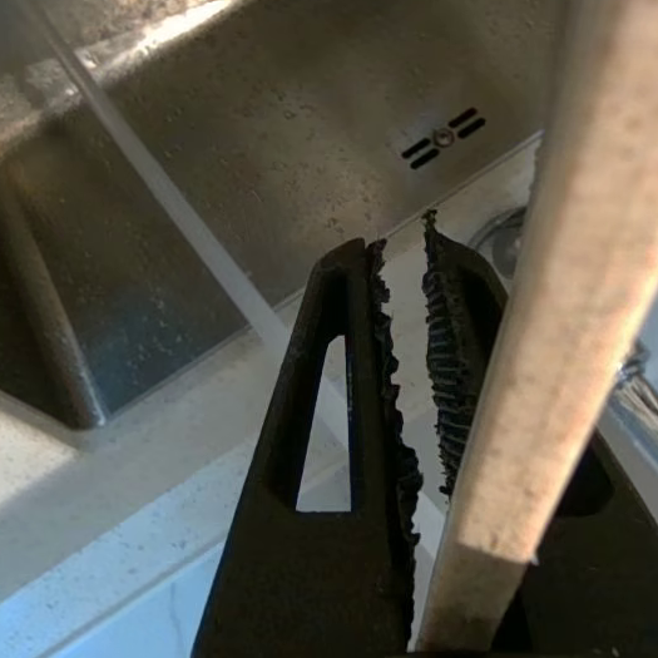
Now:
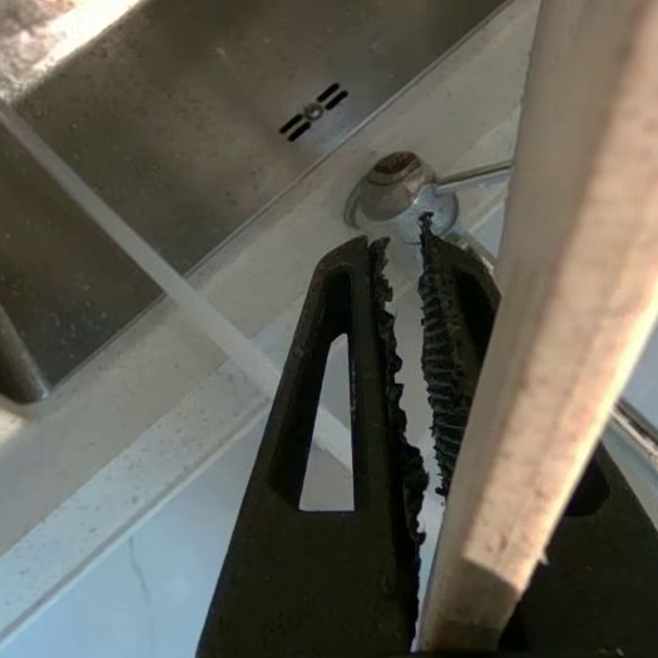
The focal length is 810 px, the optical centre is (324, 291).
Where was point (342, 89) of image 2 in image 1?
[479, 117]
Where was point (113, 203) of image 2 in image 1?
[202, 212]
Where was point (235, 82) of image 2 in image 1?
[355, 91]
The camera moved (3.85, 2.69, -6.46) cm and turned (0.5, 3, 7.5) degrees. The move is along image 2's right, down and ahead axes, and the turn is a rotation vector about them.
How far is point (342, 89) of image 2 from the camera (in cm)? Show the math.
In image 1: (479, 117)
Lens distortion: small
Without the rotation = (479, 117) rotated by (-0.5, -3, -7.5) degrees = (412, 110)
Shift in x = 412 - 342 = 70 px
Pixels from centre = 412 - 324 = 88 px
Depth = (focal length * move right - pixels from centre * move ahead) / shift = (810 * 3.85 - 88 * (-6.46)) / 70 = (3118.5 - (-568.48)) / 70 = 3686.98 / 70 = 52.7 cm
